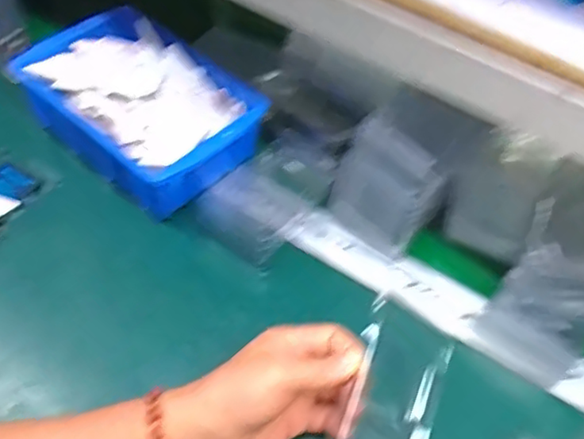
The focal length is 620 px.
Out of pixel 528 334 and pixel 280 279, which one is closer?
pixel 528 334

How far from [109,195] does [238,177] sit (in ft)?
0.380

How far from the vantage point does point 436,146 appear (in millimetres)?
497

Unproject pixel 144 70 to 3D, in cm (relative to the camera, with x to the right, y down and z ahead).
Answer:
(-12.9, -13.0, 55.2)

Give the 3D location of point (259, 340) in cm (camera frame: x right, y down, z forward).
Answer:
(-2.1, 8.0, 40.5)

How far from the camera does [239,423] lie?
37.6cm

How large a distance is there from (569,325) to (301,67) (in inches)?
12.92

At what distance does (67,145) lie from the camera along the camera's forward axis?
0.591 meters

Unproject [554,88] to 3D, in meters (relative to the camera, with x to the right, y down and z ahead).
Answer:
(0.150, -0.075, 0.368)

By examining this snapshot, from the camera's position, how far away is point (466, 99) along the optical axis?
488mm

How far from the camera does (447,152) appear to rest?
19.64 inches

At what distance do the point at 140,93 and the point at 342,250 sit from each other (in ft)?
0.724

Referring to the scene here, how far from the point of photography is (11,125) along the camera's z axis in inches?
24.90

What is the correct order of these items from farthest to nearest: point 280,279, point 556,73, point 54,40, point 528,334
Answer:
point 54,40 > point 280,279 > point 528,334 > point 556,73

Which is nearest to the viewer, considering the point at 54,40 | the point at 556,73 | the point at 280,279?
the point at 556,73

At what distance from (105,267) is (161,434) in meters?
0.194

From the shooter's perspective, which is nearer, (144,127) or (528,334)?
(528,334)

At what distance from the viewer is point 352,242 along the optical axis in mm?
553

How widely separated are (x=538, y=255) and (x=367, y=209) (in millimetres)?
140

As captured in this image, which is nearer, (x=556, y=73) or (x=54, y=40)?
(x=556, y=73)

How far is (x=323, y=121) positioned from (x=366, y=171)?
9.1cm

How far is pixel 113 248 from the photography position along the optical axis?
0.528 metres

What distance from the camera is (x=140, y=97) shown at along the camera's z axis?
52.7 centimetres
